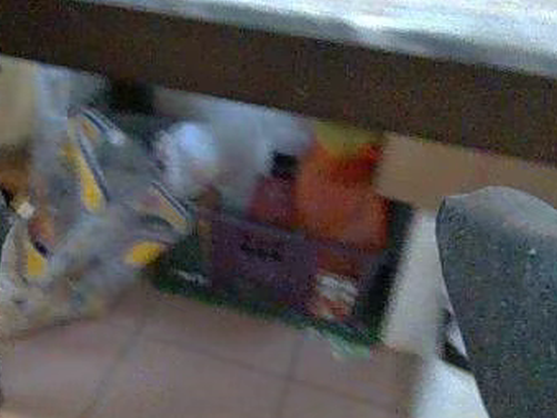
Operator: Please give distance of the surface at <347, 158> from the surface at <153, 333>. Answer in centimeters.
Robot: ~42.1 cm
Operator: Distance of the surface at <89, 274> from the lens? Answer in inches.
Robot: It's roughly 40.1 in from the lens.
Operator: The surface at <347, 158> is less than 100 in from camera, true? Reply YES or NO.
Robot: YES
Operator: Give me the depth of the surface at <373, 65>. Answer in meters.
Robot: The surface at <373, 65> sits about 0.490 m away.
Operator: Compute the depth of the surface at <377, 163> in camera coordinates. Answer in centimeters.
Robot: It's 103.9 cm away.
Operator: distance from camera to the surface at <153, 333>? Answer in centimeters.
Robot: Looks like 108.6 cm.
